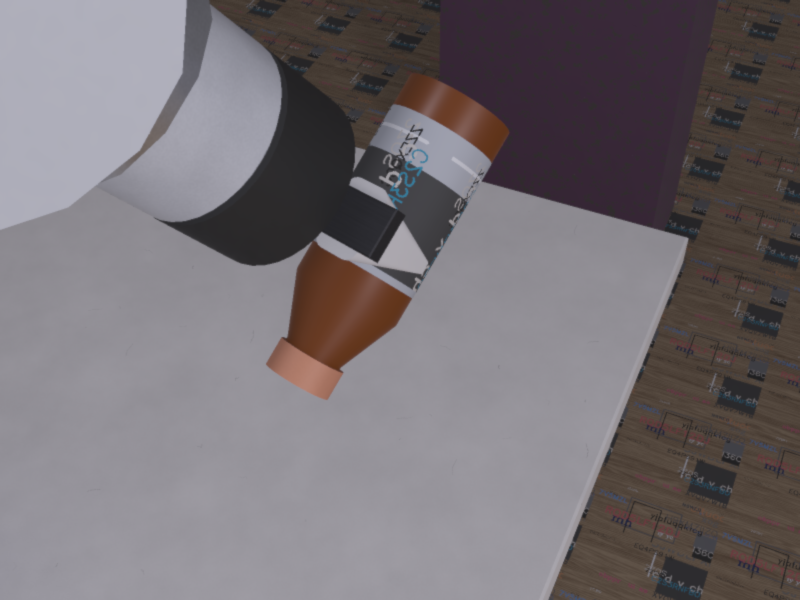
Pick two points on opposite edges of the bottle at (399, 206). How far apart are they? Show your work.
Actual size: about 13.5 cm
Edges: (294, 384), (465, 95)
Size in the image = sqrt((465 - 294)^2 + (384 - 95)^2) = 336 px
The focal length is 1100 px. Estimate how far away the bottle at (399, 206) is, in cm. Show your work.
Depth = focal length * actual size / size in the image = 1100 * 13.5 / 336 = 44.2 cm
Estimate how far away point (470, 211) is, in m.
0.902
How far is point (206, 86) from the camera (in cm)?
32.9
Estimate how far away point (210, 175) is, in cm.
34.5
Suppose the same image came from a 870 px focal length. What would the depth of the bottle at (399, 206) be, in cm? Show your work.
Depth = focal length * actual size / size in the image = 870 * 13.5 / 336 = 35.0 cm
